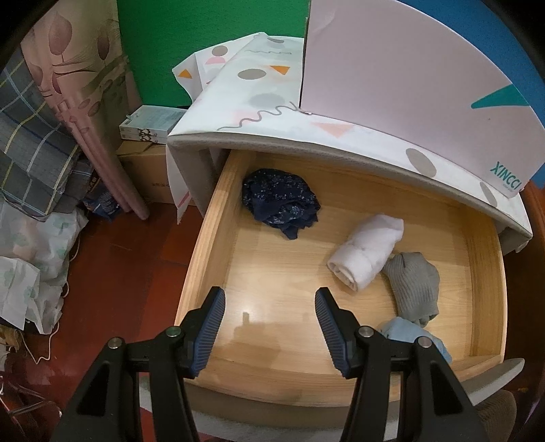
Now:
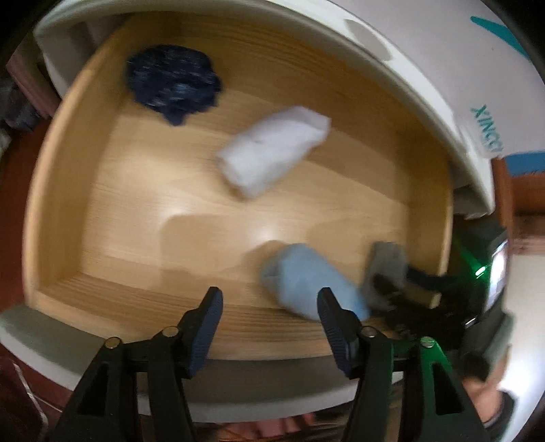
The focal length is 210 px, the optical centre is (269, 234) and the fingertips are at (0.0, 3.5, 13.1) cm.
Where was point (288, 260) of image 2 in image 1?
[391, 331]
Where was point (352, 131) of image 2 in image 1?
[416, 220]
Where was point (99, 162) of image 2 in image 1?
[229, 268]
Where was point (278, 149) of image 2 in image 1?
[376, 251]
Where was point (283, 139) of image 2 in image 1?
[378, 243]
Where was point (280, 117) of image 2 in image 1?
[372, 227]
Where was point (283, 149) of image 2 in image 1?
[379, 250]
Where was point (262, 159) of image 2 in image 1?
[367, 260]
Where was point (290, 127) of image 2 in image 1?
[380, 233]
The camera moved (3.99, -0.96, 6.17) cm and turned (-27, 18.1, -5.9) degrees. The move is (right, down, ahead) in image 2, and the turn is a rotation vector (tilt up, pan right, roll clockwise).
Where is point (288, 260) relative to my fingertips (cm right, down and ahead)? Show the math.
Same point in image 1: (391, 331)
Lens distortion: too large to triangulate
Estimated depth ~ 16.6 cm
Right of the camera = (x - centre x) * depth / focal length = (288 - 269) * 16.6 / 210 = 1.5 cm
Down from the camera = (y - centre y) * depth / focal length = (260 - 234) * 16.6 / 210 = 2.1 cm
From the fingertips = (right, down, depth) - fingertips = (1.5, 2.1, 16.6) - (0.0, 3.5, 13.1) = (1.5, -1.4, 3.5) cm
Would the fingertips close on that exact spot? no
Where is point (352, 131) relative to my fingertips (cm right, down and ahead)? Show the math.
Same point in image 1: (416, 220)
Lens distortion: too large to triangulate
Estimated depth ~ 23.3 cm
Right of the camera ~ 10.7 cm
Down from the camera ~ -13.3 cm
From the fingertips = (right, down, depth) - fingertips = (10.7, -13.3, 23.3) - (0.0, 3.5, 13.1) = (10.7, -16.8, 10.2) cm
Would the fingertips close on that exact spot? no
